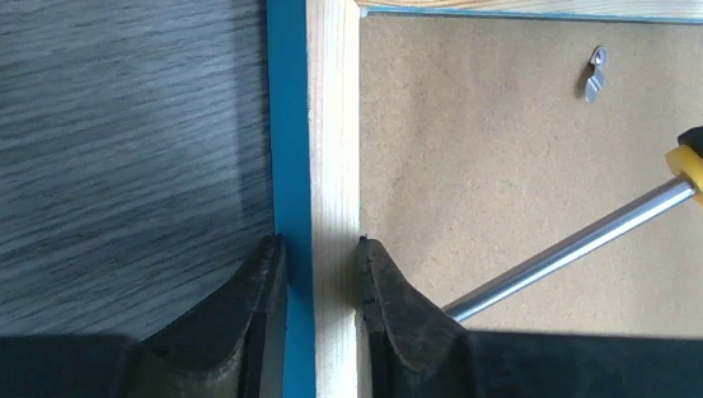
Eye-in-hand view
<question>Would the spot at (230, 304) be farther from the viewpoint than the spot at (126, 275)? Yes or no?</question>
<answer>no</answer>
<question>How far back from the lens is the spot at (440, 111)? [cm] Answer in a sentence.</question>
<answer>From where the picture was taken, the spot at (440, 111) is about 16.4 cm away.</answer>
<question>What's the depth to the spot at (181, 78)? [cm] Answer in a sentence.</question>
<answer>From the viewpoint of this photo, the spot at (181, 78) is 12.7 cm away.</answer>
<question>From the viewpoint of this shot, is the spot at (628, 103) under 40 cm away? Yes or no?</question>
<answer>yes</answer>
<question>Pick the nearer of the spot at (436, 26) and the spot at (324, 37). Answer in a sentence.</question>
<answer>Between the spot at (436, 26) and the spot at (324, 37), the one more in the foreground is the spot at (324, 37).</answer>
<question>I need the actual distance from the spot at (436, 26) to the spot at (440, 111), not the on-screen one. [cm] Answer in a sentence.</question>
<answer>The vector from the spot at (436, 26) to the spot at (440, 111) has a length of 2.5 cm.</answer>
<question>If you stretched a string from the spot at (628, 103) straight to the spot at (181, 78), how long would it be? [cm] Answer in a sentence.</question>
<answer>The distance separating the spot at (628, 103) and the spot at (181, 78) is roughly 17.7 cm.</answer>
